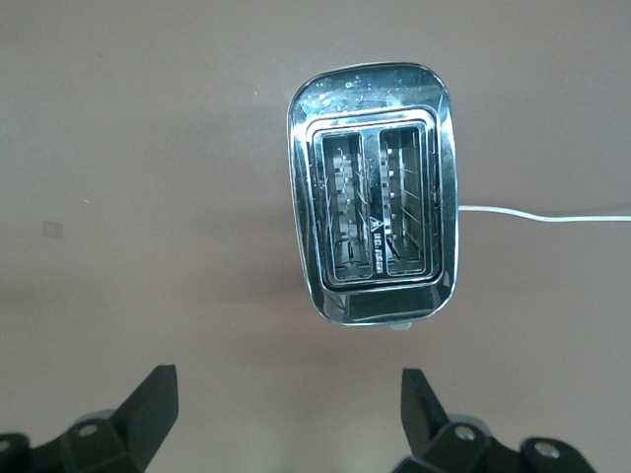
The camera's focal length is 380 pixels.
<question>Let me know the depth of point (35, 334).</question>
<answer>60.3 cm</answer>
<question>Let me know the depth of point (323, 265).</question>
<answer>37.5 cm</answer>
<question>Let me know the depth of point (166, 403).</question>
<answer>14.2 cm</answer>
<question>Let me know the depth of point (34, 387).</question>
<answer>62.7 cm</answer>
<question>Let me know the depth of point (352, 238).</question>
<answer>38.5 cm</answer>
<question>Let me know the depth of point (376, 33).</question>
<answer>49.4 cm</answer>
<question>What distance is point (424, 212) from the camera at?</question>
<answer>36.5 cm</answer>
